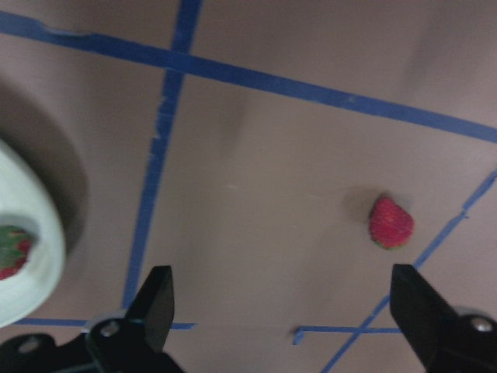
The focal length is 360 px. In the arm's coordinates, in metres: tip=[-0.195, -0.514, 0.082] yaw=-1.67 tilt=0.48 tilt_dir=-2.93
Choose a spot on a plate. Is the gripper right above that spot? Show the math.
Plate: pixel (26, 205)
Where the gripper would land: (252, 164)
Gap right in the image ≈ -0.132 m
Gap up in the image ≈ -0.004 m
Image right, in the arm's axes = (cos(yaw), sin(yaw)) = (cos(-1.67), sin(-1.67)) = (-0.099, -0.995)
Image up, in the arm's axes = (-sin(yaw), cos(yaw)) = (0.995, -0.099)
Move = gap right * image right + gap up * image up = -0.132 * (-0.099, -0.995) + (-0.004) * (0.995, -0.099) = (0.009, 0.132) m
Target = tip + move = (-0.195, -0.514) + (0.009, 0.132) = (-0.186, -0.382) m
Distance to move = sqrt(0.009^2 + 0.132^2) = 0.132 m
Lined up (within 0.02 m)? 0.132 >= 0.02, so no
